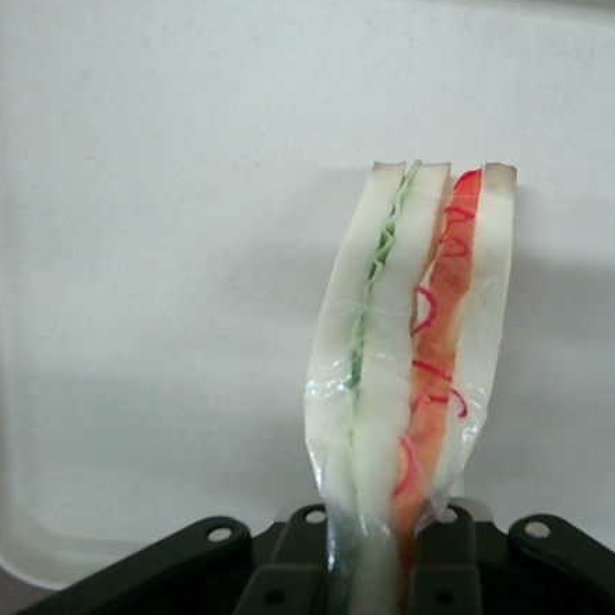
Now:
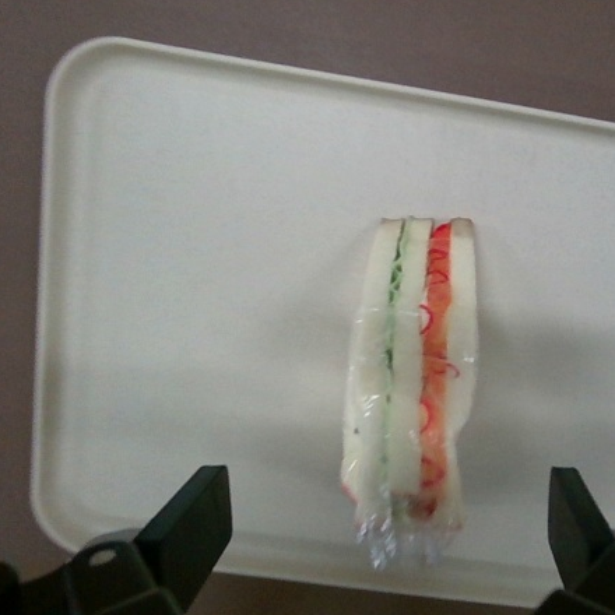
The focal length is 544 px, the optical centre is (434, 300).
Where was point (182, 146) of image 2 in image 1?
[115, 65]
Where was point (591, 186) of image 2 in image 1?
out of view
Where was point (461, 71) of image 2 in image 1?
out of view
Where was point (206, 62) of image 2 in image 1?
out of view
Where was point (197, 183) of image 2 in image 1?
[141, 116]
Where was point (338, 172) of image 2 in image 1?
[328, 91]
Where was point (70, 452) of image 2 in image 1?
[20, 467]
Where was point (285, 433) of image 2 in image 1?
[284, 433]
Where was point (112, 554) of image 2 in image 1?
on the gripper
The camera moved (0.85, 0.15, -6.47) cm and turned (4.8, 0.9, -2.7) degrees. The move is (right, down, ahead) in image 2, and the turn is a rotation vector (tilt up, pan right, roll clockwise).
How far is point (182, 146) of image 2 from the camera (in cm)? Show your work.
Match in image 1: (115, 65)
Lens distortion: small
Corrected for the turn = (115, 65) rotated by (-4.8, -0.9, 2.7) degrees = (124, 101)
Parallax in x = 124 - 182 = -58 px
Pixels from centre = 124 - 434 = -310 px
Depth = (focal length * move right - pixels from centre * move ahead) / parallax = (544 * 0.85 - (-310) * (-6.47)) / (-58) = (462.4 - 2005.7) / (-58) = -1543.3 / (-58) = 26.6 cm
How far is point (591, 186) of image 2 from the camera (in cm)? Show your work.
Match in image 1: out of view, so can't triangulate
Depth by eye: about 27.7 cm
